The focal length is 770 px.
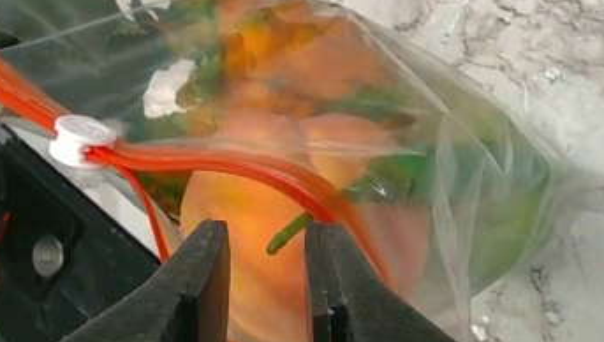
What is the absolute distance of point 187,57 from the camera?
0.24m

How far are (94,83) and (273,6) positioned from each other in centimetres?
7.7

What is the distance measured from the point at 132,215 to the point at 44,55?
293mm

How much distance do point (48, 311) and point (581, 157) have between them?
1.229ft

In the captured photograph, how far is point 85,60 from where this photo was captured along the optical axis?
22.9cm

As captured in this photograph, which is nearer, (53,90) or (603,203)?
(53,90)

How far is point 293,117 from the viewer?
230 mm

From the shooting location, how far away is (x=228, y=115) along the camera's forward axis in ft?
0.74

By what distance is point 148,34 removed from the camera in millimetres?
245

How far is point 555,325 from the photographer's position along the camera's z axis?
370mm

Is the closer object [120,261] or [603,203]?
[603,203]

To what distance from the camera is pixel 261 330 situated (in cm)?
18.8

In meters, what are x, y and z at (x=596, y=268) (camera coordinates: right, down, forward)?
(0.139, 0.046, 0.362)

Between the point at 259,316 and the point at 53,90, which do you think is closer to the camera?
the point at 259,316

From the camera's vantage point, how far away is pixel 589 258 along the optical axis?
1.195 ft

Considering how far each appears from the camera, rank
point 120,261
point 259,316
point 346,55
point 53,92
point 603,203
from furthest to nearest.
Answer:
point 120,261, point 603,203, point 346,55, point 53,92, point 259,316

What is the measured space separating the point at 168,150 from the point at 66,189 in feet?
1.23

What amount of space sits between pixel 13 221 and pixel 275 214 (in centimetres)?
42.7

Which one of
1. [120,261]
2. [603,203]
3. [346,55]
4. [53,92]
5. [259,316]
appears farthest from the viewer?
[120,261]

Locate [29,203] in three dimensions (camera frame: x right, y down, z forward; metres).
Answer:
(-0.199, 0.023, 0.557)

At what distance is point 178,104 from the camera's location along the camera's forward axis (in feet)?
0.74

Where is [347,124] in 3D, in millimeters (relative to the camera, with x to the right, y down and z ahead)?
(14, -14, 234)

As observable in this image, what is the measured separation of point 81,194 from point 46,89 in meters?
0.34
